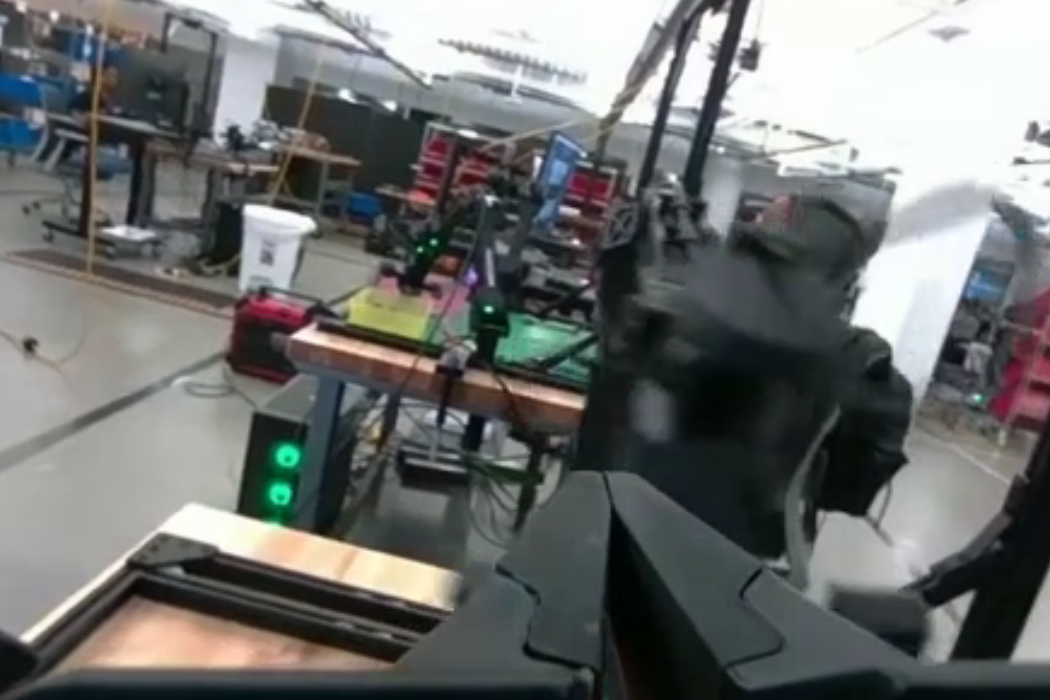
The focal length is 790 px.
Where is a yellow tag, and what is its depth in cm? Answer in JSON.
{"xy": [394, 315], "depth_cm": 199.4}
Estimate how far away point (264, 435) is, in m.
2.246
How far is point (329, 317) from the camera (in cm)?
190.7
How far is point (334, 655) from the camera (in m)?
0.680
